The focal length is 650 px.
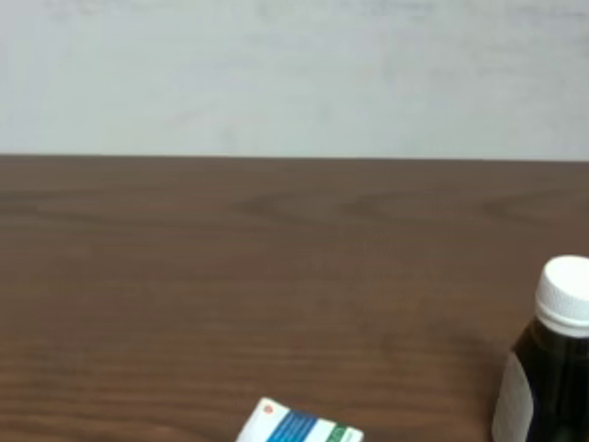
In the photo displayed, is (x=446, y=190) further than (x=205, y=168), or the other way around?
(x=205, y=168)

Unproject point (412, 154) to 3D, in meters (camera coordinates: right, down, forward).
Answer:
(0.116, -0.064, 0.621)

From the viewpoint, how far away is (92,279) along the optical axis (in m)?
0.45

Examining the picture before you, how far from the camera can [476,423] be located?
325mm

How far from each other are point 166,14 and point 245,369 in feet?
1.11

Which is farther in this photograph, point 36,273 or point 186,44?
point 186,44

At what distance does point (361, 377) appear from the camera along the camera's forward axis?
35.9 cm

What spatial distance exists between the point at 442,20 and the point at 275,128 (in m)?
0.18

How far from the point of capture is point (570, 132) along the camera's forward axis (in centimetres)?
60.2

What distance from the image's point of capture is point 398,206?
0.54m

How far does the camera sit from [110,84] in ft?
1.98

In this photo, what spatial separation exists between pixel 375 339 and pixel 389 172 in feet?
0.80

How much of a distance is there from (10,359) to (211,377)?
116mm

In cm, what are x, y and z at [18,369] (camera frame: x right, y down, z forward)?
(-15.2, 8.3, 37.4)

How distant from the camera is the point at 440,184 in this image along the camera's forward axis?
22.68 inches

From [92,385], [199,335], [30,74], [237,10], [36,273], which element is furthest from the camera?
[30,74]

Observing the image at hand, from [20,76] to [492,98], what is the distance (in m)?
0.43

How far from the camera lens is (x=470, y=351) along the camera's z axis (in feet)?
1.23

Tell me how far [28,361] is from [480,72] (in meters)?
0.43

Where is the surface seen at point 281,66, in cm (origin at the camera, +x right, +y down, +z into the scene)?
(-1.0, -13.7, 58.7)

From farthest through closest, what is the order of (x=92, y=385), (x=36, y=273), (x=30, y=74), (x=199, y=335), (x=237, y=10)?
(x=30, y=74), (x=237, y=10), (x=36, y=273), (x=199, y=335), (x=92, y=385)

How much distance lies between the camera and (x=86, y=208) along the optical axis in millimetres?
545

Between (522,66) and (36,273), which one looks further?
(522,66)
